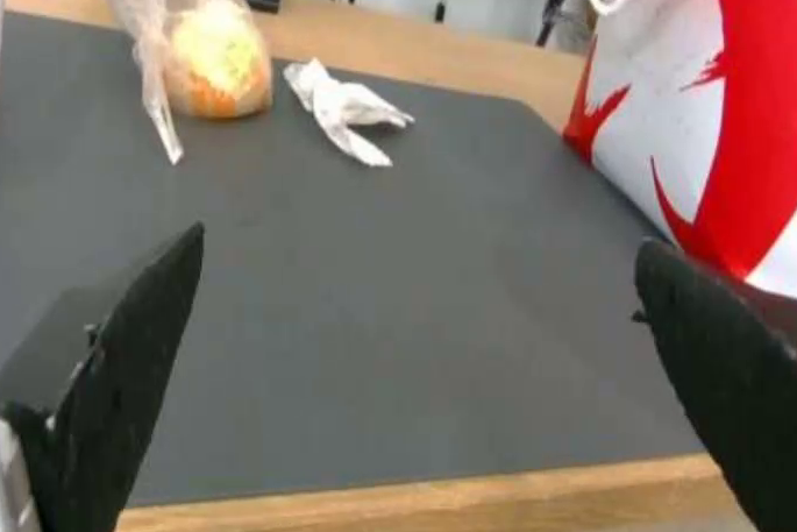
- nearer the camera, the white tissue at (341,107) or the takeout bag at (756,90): the takeout bag
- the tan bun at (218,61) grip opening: 0.068 m
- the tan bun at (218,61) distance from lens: 0.364 m
